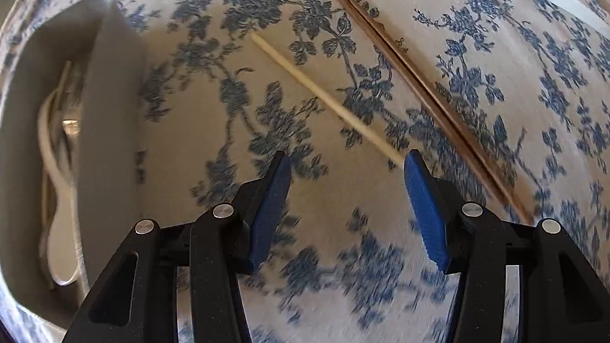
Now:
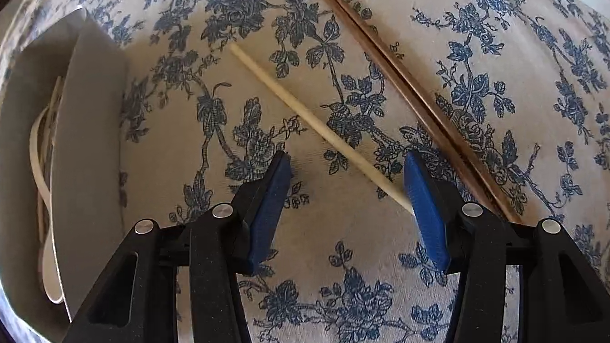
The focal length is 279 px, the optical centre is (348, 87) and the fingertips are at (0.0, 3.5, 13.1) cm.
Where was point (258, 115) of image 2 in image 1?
[279, 96]
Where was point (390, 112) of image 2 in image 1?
[397, 96]
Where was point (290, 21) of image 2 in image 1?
[306, 16]
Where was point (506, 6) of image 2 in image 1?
[496, 10]
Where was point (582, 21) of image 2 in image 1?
[565, 26]
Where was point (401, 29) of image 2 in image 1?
[405, 28]
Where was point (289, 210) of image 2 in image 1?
[309, 180]
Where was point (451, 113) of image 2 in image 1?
[449, 99]
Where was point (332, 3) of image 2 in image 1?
[344, 2]
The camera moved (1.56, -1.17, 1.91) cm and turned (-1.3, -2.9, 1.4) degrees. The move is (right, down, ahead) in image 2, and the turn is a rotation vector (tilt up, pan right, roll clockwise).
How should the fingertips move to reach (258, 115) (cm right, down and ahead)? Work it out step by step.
Same point in image 1: (279, 96)
Lens distortion: small
With the camera's turn undone = (279, 96) rotated by (1.3, 2.9, -1.4) degrees = (294, 91)
Disparity in x = 294 - 258 = 36 px
Pixels from centre = 294 - 348 = -54 px
Depth = (focal length × move right - pixels from centre × move ahead) / disparity = (279 × 1.56 - (-54) × 1.91) / 36 = (435.24 - (-103.14)) / 36 = 538.38 / 36 = 15.0 cm
Right of the camera ≈ -5.0 cm
Down from the camera ≈ 1.6 cm
From the fingertips = (right, down, depth) - fingertips = (-5.0, 1.6, 15.0) - (0.0, 3.5, 13.1) = (-5.0, -1.9, 1.9) cm
If I closed now, would that point be between the fingertips? no
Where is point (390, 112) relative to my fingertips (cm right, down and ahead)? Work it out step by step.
Same point in image 1: (397, 96)
Lens distortion: small
With the camera's turn undone = (397, 96) rotated by (1.3, 2.9, -1.4) degrees = (412, 88)
Disparity in y = 88 - 112 = -24 px
Pixels from centre = 88 - 87 = 1 px
Depth = (focal length × move down - pixels from centre × move ahead) / disparity = (279 × (-1.17) - 1 × 1.91) / (-24) = (-326.43 - 1.91) / (-24) = -328.34 / (-24) = 13.7 cm
Right of the camera = (x - centre x) × depth / focal length = (390 - 348) × 13.7 / 279 = 2.1 cm
Down from the camera = (y - centre y) × depth / focal length = (112 - 87) × 13.7 / 279 = 1.2 cm
From the fingertips = (right, down, depth) - fingertips = (2.1, 1.2, 13.7) - (0.0, 3.5, 13.1) = (2.1, -2.3, 0.6) cm
If I closed now, would that point be between the fingertips? no
